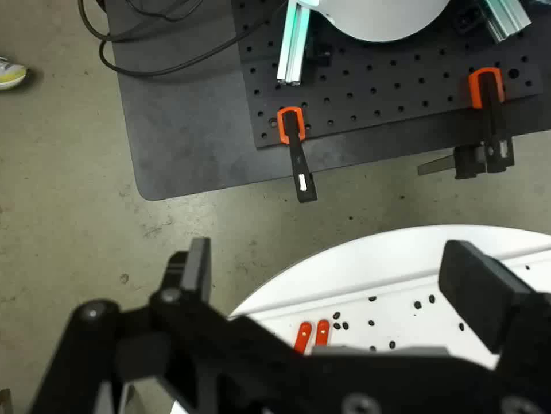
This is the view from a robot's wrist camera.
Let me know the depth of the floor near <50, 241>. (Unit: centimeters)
It's about 159.9 centimeters away.
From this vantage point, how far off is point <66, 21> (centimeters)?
I'd say 157.5 centimeters.
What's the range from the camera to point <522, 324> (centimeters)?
It's 10.4 centimeters away.
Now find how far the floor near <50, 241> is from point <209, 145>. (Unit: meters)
1.354 meters
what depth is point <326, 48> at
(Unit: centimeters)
49.5 centimeters or so.
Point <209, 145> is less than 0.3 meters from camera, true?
Nope.
